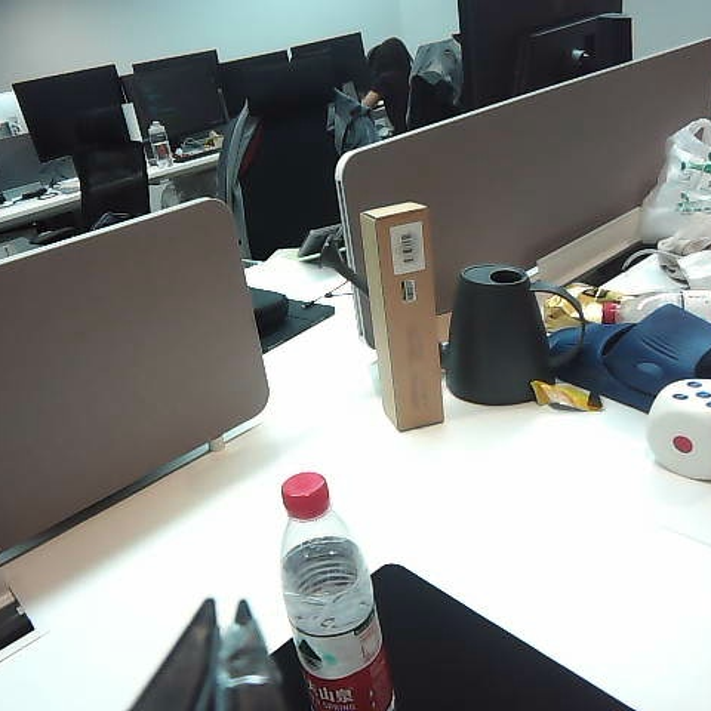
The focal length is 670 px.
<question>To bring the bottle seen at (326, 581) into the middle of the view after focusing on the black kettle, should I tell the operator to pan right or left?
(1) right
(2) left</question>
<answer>(2)</answer>
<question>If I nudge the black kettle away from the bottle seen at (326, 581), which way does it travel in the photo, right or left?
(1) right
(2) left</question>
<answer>(1)</answer>
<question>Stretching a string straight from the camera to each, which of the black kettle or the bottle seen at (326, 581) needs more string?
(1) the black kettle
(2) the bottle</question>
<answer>(1)</answer>
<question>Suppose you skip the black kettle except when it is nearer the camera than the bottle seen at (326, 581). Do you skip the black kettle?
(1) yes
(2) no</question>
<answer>(1)</answer>
